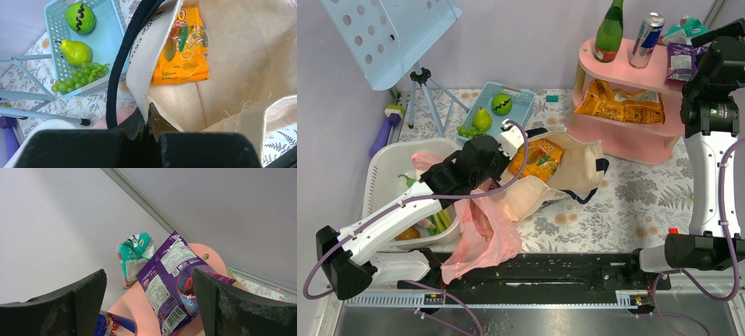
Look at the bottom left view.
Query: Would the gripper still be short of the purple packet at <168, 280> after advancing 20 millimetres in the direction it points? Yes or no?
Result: yes
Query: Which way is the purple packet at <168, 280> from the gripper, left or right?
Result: For the purple packet at <168, 280>, it's right.
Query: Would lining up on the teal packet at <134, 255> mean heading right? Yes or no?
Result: no
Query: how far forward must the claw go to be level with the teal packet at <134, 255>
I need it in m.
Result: Roughly 0.120 metres.
